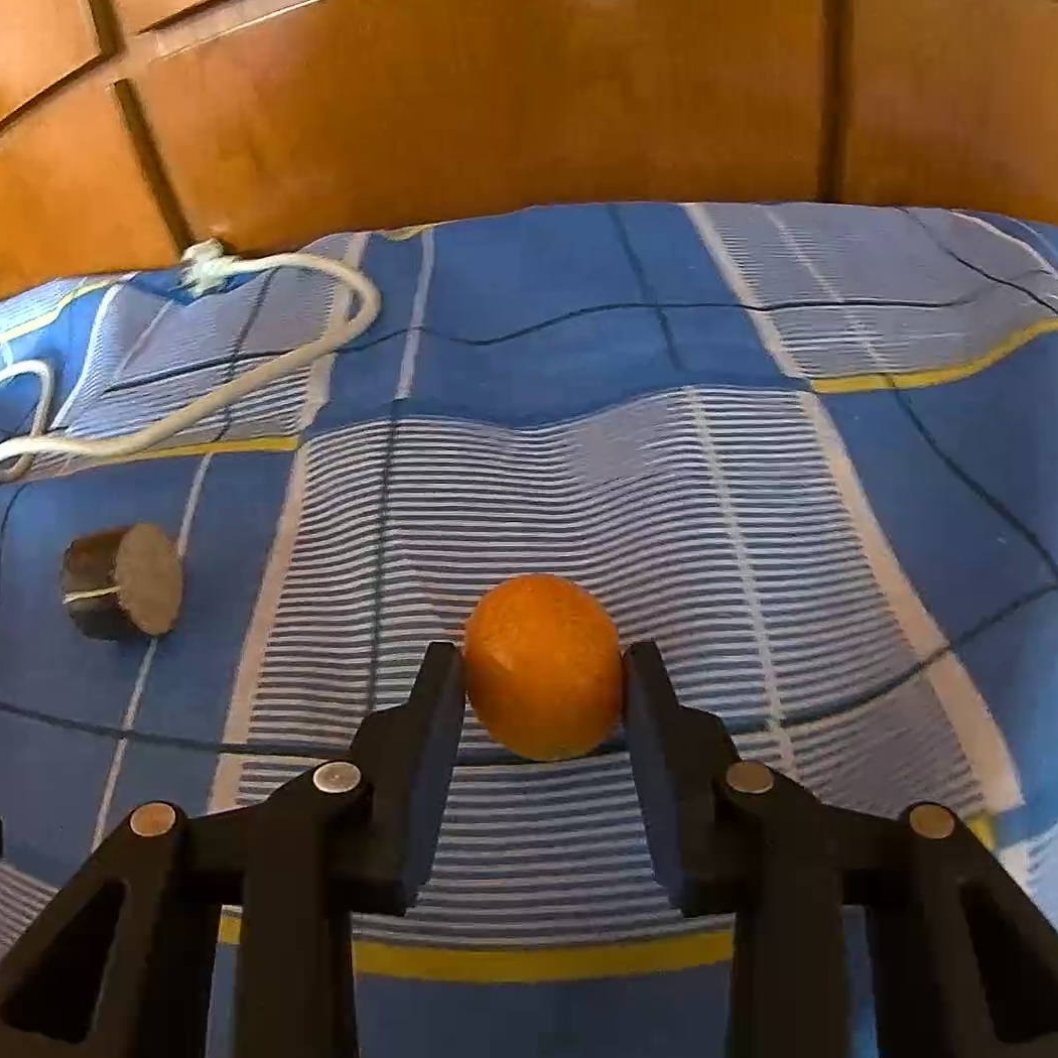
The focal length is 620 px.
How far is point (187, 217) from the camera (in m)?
0.30
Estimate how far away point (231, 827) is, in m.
0.07
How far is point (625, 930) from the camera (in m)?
0.10
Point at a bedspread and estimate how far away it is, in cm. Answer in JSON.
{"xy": [959, 506], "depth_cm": 15.1}
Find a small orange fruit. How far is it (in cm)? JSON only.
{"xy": [540, 643], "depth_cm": 11.3}
